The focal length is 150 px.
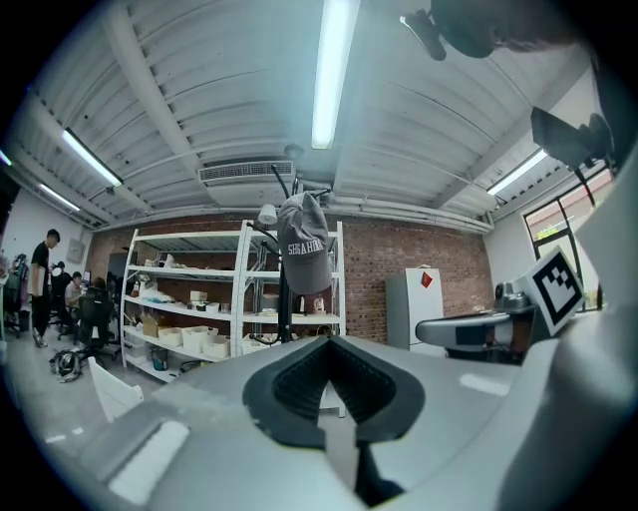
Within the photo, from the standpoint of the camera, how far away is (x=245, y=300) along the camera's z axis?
1700mm

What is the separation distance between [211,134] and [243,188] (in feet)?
2.363

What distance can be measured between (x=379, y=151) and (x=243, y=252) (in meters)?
1.660

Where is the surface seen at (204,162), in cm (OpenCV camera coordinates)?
(-148.1, -122.1, 143.7)

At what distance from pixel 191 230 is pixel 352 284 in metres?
2.598

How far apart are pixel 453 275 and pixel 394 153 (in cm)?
224.4

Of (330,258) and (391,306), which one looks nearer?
(330,258)

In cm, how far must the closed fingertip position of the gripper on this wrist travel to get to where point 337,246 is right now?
134.6

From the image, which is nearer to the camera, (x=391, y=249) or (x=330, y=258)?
(x=330, y=258)

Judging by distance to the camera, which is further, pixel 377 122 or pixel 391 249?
pixel 391 249

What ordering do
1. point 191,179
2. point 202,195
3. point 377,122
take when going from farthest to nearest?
point 202,195 → point 191,179 → point 377,122

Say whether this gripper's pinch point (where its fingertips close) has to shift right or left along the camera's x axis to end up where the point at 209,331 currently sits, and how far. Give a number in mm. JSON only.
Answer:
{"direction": "left", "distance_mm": 1145}

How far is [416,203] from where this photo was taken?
2.281 meters

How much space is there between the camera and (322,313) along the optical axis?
1.546m

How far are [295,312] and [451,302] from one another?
2.466 metres

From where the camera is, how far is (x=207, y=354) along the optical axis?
39.70 inches

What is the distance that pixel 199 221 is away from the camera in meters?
1.996

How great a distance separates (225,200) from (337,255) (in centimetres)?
171.2

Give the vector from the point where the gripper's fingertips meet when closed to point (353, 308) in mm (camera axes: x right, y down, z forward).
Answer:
(403, 599, 1735)

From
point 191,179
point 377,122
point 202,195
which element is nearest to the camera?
point 377,122

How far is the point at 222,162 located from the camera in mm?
1497

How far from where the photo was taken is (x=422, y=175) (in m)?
1.684

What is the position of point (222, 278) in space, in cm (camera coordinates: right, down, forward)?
(-123.3, 26.3, 167.9)

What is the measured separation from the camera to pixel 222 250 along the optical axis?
184.3 cm

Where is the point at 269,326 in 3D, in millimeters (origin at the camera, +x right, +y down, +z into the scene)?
(-616, 824, 1653)

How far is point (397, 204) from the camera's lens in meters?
1.833

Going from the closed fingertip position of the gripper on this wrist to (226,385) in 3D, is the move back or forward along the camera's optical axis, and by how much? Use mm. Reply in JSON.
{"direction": "back", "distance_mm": 52}
